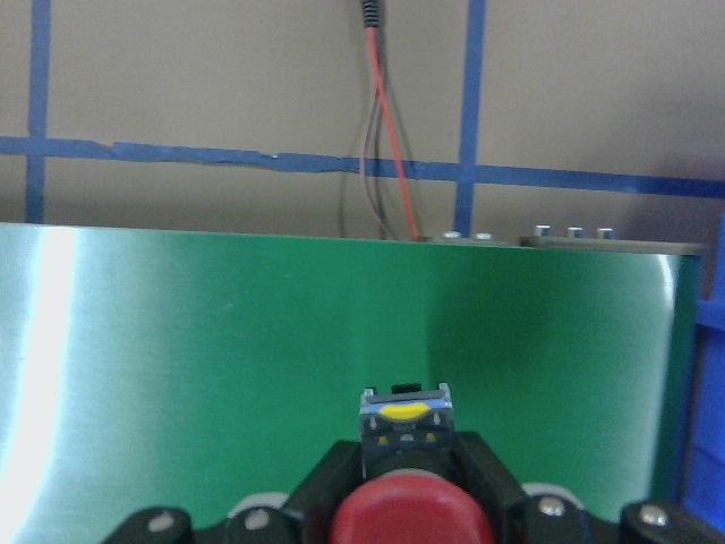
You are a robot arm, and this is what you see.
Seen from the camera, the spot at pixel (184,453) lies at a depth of 230mm.
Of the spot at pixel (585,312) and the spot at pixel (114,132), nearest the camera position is the spot at pixel (585,312).
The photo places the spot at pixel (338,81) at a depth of 288mm.
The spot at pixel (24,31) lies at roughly 280mm from the camera.
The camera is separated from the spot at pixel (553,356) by 232mm.
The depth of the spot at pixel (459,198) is 295mm.
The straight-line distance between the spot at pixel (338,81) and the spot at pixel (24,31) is 171mm.
